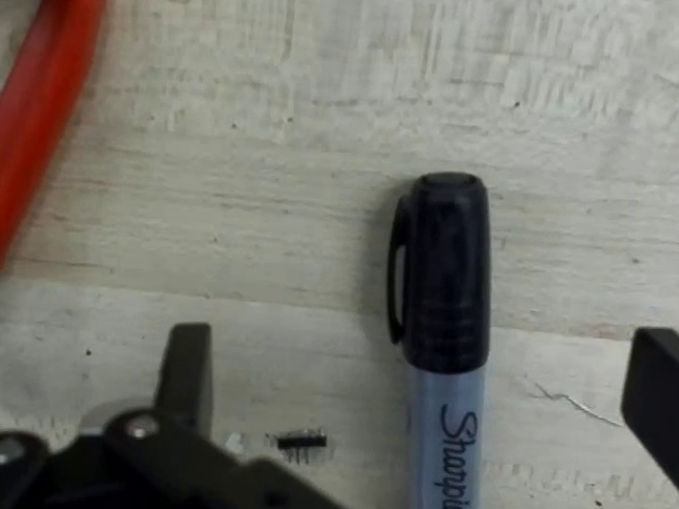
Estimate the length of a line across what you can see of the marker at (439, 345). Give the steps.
True size: about 2.2 cm
Edge pixels: (402, 345), (488, 345)
Size in the image = 488 - 402 = 86 px
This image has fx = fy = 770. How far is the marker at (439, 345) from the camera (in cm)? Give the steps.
Depth = focal length * true size / size in the image = 770 * 2.2 / 86 = 19.7 cm
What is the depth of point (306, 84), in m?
0.20
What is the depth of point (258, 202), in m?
0.21
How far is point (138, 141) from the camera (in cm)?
20.5
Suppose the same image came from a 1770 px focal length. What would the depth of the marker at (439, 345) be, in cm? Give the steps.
Depth = focal length * true size / size in the image = 1770 * 2.2 / 86 = 45.3 cm
